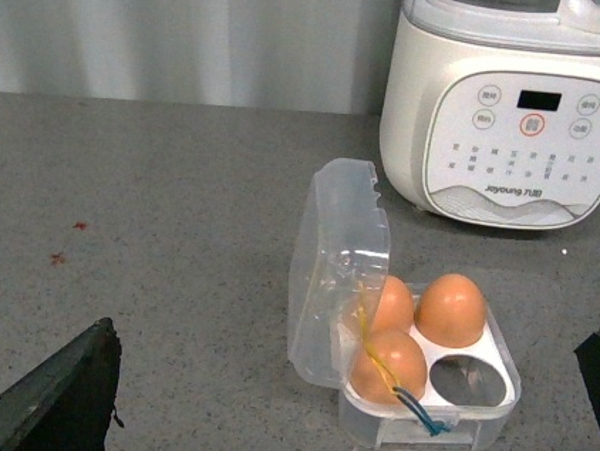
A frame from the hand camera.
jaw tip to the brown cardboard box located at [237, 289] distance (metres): no brown cardboard box in view
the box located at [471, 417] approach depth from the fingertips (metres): 0.132
